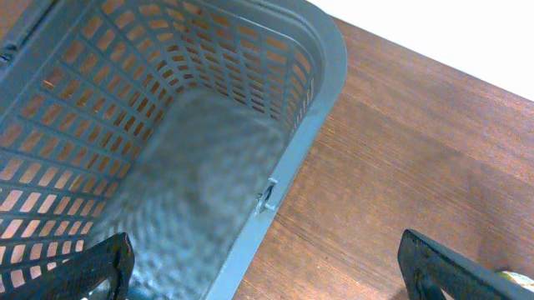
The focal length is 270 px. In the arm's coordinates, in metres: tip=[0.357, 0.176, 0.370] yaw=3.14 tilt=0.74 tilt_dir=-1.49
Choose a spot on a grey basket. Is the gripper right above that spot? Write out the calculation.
Grey basket: at (218, 72)
Spot straight below the gripper: (284, 231)
Error right in the image ≈ -0.098 m
Error up in the image ≈ 0.238 m
Image right, in the arm's axes = (cos(yaw), sin(yaw)) = (cos(3.14), sin(3.14)) = (-1.000, 0.002)
Image up, in the arm's axes = (-sin(yaw), cos(yaw)) = (-0.002, -1.000)
Move = error right · image right + error up · image up = -0.098 · (-1.000, 0.002) + 0.238 · (-0.002, -1.000) = (0.098, -0.238) m
New position = tip + move = (0.357, 0.176) + (0.098, -0.238) = (0.455, -0.062) m
Length of the move = √(0.098² + (-0.238)²) = 0.257 m
Lined up (within 0.02 m)? 0.257 ≥ 0.02, so no
